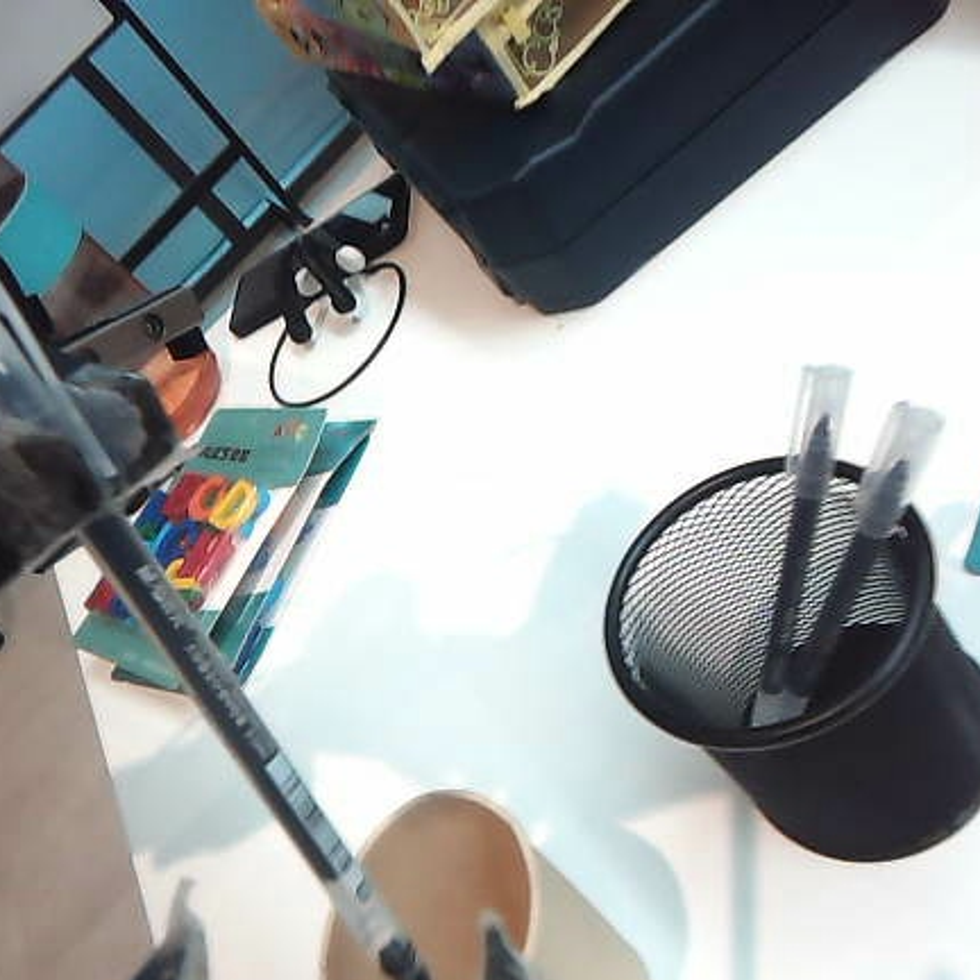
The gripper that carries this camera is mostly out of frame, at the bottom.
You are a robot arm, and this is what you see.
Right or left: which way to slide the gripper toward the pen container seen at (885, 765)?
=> right
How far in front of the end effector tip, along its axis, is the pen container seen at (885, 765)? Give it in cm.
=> Looks like 15 cm.
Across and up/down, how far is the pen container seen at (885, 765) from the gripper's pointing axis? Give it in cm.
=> Move the gripper 13 cm right and 12 cm down.
